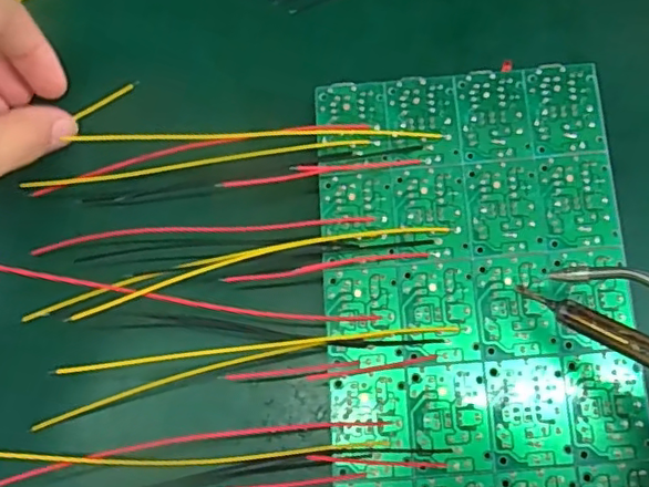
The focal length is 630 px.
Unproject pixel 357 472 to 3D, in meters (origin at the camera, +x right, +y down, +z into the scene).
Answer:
(0.011, 0.073, 0.198)

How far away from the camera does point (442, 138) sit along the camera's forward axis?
22.7cm

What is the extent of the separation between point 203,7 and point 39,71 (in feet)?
0.224

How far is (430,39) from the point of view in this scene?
0.255 metres

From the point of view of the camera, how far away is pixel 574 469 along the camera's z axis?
190 mm

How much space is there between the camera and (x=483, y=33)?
25.2 cm

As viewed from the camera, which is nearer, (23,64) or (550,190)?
(550,190)

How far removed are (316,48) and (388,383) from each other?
138mm

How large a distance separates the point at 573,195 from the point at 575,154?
1.5cm

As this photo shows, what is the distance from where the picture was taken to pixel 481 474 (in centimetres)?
19.3

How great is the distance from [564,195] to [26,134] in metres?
0.187

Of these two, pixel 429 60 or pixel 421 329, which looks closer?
pixel 421 329

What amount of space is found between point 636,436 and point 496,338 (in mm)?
53

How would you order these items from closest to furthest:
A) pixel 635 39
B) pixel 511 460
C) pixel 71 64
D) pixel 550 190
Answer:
pixel 511 460
pixel 550 190
pixel 635 39
pixel 71 64

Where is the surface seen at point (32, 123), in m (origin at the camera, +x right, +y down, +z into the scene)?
(-0.101, -0.041, 0.234)

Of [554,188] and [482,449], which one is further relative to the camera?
[554,188]

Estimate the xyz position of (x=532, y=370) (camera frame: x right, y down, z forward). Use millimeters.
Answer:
(68, 42, 201)

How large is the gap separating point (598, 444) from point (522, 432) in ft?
0.079

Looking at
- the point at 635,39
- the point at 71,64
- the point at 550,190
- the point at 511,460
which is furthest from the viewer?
the point at 71,64

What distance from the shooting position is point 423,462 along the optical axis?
0.197 metres

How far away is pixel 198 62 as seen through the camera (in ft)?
0.866

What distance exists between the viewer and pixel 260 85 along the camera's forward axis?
10.15 inches

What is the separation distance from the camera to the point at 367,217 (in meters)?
0.223
